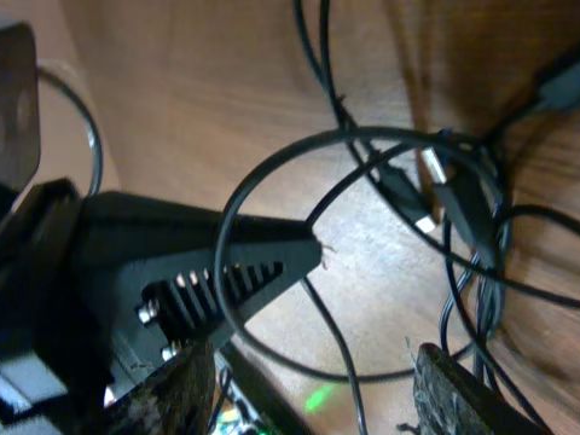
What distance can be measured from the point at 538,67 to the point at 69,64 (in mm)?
776

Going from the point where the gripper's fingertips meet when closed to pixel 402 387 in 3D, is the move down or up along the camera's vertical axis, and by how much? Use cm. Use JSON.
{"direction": "down", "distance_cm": 6.7}

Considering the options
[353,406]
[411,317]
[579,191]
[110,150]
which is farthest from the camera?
[110,150]

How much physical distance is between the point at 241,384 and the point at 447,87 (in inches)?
17.04

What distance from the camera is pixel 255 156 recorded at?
280 millimetres

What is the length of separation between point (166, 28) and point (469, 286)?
0.307 metres

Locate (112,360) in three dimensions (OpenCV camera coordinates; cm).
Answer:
(-5.7, 4.7, 13.2)

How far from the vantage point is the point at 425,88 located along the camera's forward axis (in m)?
0.144

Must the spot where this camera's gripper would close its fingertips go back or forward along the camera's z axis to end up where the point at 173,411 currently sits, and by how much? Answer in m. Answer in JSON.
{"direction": "back", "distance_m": 0.023}

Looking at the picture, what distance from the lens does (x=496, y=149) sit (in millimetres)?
129

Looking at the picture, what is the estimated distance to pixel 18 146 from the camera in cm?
11.2

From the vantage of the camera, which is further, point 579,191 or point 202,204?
point 202,204

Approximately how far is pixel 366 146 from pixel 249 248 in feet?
0.254

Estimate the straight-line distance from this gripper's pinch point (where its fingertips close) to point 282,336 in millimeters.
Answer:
281

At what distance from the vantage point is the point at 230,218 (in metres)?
0.133

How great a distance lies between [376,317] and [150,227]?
144mm

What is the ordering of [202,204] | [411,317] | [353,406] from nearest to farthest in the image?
1. [411,317]
2. [353,406]
3. [202,204]

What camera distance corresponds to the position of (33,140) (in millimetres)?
122

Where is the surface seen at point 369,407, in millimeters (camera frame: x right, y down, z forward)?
(57, 135, 274)

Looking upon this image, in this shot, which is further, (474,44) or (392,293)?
(392,293)

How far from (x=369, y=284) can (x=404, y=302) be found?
0.026m

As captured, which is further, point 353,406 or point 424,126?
point 353,406

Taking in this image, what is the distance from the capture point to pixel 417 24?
137 mm

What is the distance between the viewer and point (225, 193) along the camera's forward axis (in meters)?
0.353

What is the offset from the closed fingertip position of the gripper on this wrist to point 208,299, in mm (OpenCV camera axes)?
(-36, -5, 51)

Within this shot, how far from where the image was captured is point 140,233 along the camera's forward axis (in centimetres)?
13.1

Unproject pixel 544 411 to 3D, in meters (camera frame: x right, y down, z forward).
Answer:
(0.103, 0.079, 0.150)
